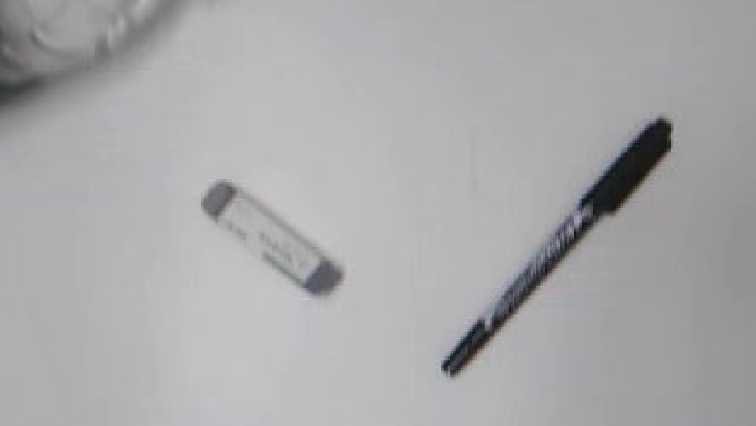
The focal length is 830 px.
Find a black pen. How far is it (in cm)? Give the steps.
Location: (649, 147)
Opposite edges: (446, 373), (670, 125)
Size in the image = sqrt((670 - 446)^2 + (373 - 125)^2) = 334 px
Actual size ≈ 13.4 cm
Depth = focal length * actual size / size in the image = 830 * 13.4 / 334 = 33.3 cm
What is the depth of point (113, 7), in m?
0.341
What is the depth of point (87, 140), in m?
0.350
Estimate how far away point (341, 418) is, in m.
0.359
